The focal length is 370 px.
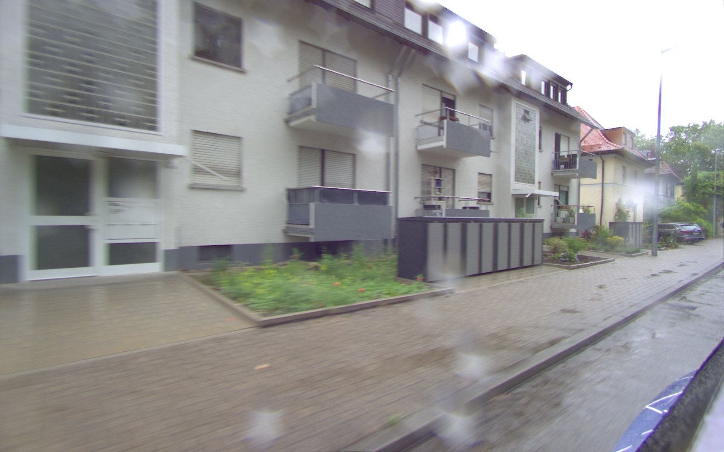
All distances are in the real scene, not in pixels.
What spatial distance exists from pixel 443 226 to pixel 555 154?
51.2 ft

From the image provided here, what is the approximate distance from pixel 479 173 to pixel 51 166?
14.0 meters

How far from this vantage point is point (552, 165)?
20.2 meters

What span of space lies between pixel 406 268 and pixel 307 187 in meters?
3.16

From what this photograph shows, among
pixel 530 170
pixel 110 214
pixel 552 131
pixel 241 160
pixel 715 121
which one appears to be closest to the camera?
pixel 110 214

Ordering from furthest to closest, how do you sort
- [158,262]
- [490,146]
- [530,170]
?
[530,170]
[490,146]
[158,262]

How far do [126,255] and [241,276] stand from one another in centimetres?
230

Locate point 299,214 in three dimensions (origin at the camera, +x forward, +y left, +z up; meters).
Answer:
(9.58, 1.48, 0.18)

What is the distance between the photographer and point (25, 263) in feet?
20.6

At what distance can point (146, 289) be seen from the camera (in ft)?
24.4

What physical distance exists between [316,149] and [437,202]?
513cm

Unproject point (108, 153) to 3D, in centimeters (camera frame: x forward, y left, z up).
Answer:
(699, 465, 122)

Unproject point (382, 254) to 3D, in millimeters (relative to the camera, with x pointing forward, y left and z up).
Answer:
(12141, -833, -1021)

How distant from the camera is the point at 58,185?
6526mm

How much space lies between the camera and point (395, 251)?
869 cm

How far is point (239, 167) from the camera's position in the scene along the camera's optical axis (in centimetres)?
928

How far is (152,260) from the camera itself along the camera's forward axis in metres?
7.49

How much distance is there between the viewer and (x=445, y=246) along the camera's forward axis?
817cm

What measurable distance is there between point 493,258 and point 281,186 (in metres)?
5.78

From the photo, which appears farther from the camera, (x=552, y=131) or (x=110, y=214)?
(x=552, y=131)

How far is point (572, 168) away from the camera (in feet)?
63.9

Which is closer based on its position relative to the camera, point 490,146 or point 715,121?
point 490,146

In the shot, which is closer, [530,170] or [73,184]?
[73,184]
